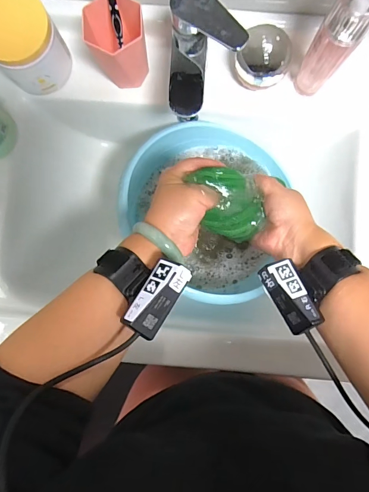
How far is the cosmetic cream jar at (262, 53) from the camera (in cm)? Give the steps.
Edges: (264, 24), (263, 89)
Actual size ≈ 8.6 cm
Size in the image = √((264 - 263)² + (89 - 24)²) = 65 px
Focal length ≈ 350 px
Distance from the camera = focal length × actual size / size in the image = 350 × 8.6 / 65 = 46.3 cm
